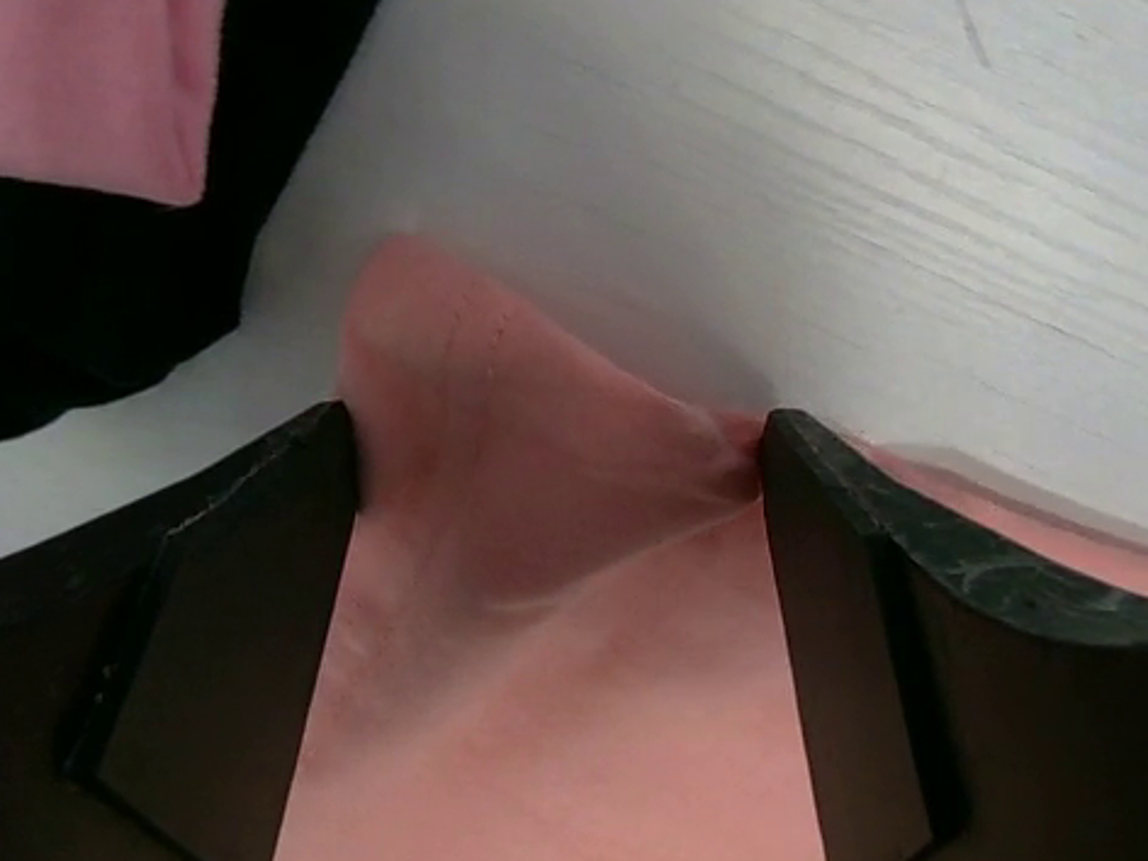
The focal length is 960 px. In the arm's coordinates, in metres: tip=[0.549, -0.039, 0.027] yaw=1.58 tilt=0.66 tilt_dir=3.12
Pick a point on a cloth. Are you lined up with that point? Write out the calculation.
Cloth: at (555, 713)
Where the gripper would land if lowered vertically: (556, 424)
Gap right in the image ≈ -0.001 m
Gap up in the image ≈ -0.057 m
Image right, in the arm's axes = (cos(yaw), sin(yaw)) = (cos(1.58), sin(1.58)) = (-0.009, 1.000)
Image up, in the arm's axes = (-sin(yaw), cos(yaw)) = (-1.000, -0.009)
Move = gap right × image right + gap up × image up = -0.001 × (-0.009, 1.000) + (-0.057) × (-1.000, -0.009) = (0.057, 0.000) m
Goal = tip + move = (0.549, -0.039) + (0.057, 0.000) = (0.606, -0.039) m
Distance to move = √(0.057² + 0.000²) = 0.057 m
Lined up (within 0.02 m)? 0.057 ≥ 0.02, so no
